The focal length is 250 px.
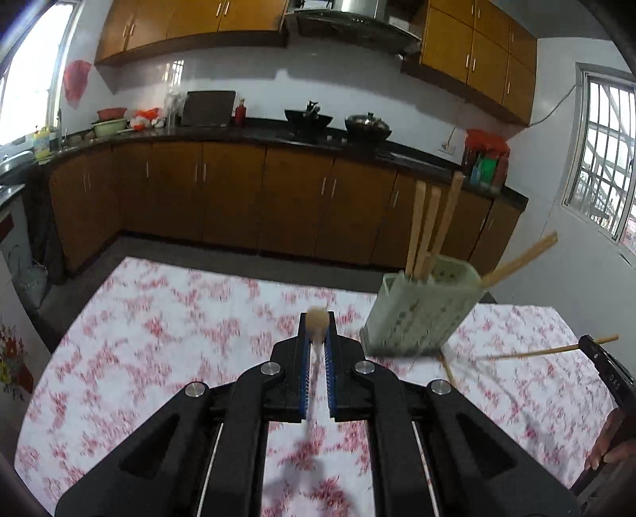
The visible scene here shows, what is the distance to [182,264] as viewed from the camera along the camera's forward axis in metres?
1.39

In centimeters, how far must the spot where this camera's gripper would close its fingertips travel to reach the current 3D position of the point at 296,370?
5.4

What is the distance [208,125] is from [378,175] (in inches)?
51.88

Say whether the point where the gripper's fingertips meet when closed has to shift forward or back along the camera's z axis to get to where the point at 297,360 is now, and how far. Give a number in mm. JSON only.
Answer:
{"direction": "back", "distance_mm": 48}

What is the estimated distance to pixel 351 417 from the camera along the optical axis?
64 mm

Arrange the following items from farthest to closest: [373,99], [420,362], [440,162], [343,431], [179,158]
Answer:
[440,162], [373,99], [179,158], [420,362], [343,431]

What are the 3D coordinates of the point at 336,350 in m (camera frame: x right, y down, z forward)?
(0.007, 0.034, 0.088)

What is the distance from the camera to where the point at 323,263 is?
5.583 ft

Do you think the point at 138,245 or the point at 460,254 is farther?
the point at 460,254

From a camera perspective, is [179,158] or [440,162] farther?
[440,162]

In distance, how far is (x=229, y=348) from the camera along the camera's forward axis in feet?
0.96

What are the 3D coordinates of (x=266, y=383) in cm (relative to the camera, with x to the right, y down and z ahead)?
(-1.6, 3.9, 6.8)

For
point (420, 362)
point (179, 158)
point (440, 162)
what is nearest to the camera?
point (420, 362)

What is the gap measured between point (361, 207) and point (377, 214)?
11.3cm

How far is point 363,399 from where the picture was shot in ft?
0.21

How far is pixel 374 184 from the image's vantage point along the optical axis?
137.1 centimetres

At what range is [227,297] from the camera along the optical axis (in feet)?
1.22

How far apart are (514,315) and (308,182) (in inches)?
47.10

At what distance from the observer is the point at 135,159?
1.18 metres

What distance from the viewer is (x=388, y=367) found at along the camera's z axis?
0.31 meters

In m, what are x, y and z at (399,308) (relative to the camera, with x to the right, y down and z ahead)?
(0.096, 0.058, 0.273)

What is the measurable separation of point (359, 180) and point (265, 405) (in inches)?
55.61

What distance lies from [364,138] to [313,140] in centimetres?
35.5

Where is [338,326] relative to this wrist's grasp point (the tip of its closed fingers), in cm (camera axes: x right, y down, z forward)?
(3.2, 7.0, 23.7)

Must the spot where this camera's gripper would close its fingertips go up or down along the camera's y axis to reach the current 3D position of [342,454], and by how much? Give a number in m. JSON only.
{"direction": "down", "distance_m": 0.174}

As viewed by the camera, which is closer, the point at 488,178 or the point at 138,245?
the point at 138,245

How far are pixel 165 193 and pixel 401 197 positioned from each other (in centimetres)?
150.0
